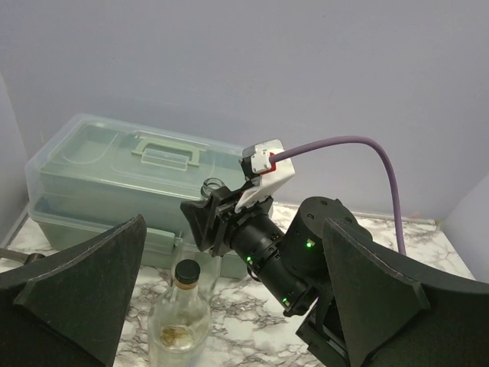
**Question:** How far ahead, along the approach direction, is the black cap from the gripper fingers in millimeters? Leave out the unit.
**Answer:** 62

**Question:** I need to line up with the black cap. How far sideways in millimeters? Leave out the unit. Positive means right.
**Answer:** -60

